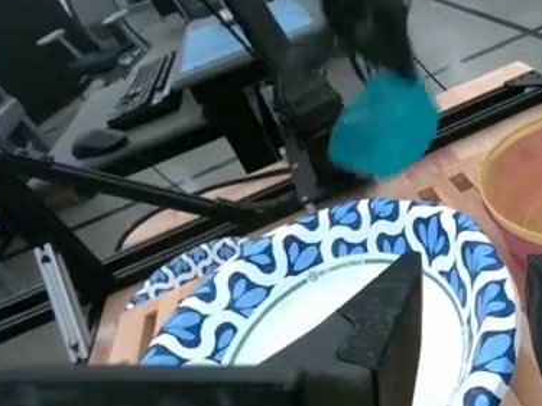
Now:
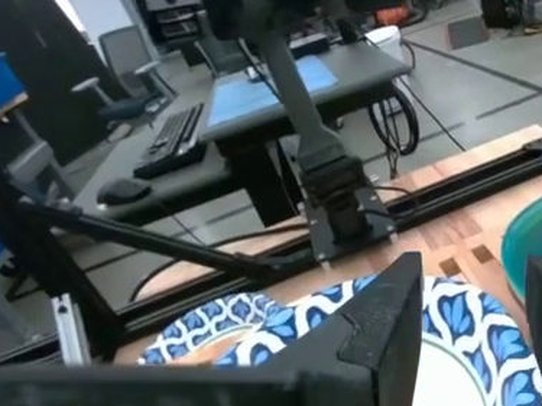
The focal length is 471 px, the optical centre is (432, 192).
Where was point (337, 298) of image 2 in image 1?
[313, 226]
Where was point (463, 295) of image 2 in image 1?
[437, 216]
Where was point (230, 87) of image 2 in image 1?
[202, 32]
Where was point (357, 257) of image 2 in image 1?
[341, 198]
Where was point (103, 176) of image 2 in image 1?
[77, 129]
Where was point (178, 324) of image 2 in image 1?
[165, 270]
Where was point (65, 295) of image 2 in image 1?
[47, 245]
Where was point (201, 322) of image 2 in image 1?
[188, 267]
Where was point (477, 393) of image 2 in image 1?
[454, 309]
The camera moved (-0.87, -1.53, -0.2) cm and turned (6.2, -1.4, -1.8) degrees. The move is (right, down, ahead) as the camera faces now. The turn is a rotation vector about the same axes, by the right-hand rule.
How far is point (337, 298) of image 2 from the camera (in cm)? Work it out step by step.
Same point in image 1: (313, 226)
Lens distortion: small
Corrected for the turn = (313, 226) rotated by (-6.2, 1.4, 1.8) degrees = (322, 274)
Disparity in y = 274 - 298 = -24 px
Pixels from centre = 274 - 192 = 82 px
Depth = (focal length * move down - pixels from centre * move ahead) / disparity = (471 * (-1.53) - 82 * (-0.2)) / (-24) = (-720.63 - (-16.4)) / (-24) = -704.23 / (-24) = 29.3 cm
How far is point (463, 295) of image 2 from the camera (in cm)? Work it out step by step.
Same point in image 1: (437, 216)
Lens distortion: small
Corrected for the turn = (437, 216) rotated by (-6.2, 1.4, 1.8) degrees = (447, 268)
Disparity in y = 268 - 295 = -27 px
Pixels from centre = 268 - 192 = 76 px
Depth = (focal length * move down - pixels from centre * move ahead) / disparity = (471 * (-1.53) - 76 * (-0.2)) / (-27) = (-720.63 - (-15.2)) / (-27) = -705.43 / (-27) = 26.1 cm
